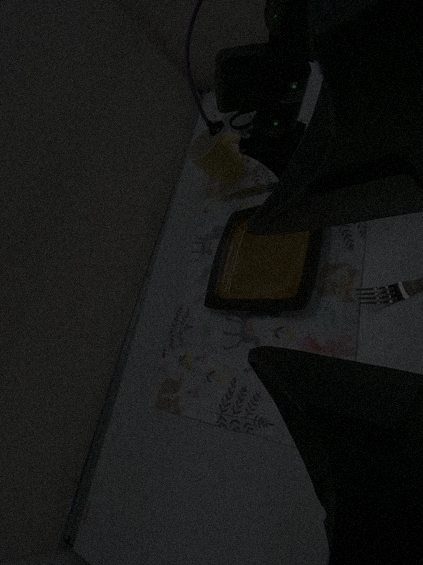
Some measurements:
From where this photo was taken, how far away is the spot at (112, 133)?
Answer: I'd say 78.7 cm.
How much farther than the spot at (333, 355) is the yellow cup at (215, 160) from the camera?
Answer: I'd say 22.4 cm.
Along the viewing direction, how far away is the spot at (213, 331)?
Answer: 58.1 cm or so.
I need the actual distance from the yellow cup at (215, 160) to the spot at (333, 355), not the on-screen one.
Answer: They're about 42.4 cm apart.
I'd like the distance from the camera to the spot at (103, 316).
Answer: That's 71.8 cm.
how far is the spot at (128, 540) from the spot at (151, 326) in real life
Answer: About 35.2 cm.
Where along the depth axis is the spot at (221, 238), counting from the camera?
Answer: 63.7 cm, roughly.
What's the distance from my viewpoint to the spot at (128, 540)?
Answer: Approximately 51.6 cm.
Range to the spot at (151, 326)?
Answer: 69.8 cm.
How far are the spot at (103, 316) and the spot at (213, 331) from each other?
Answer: The distance is about 26.8 cm.
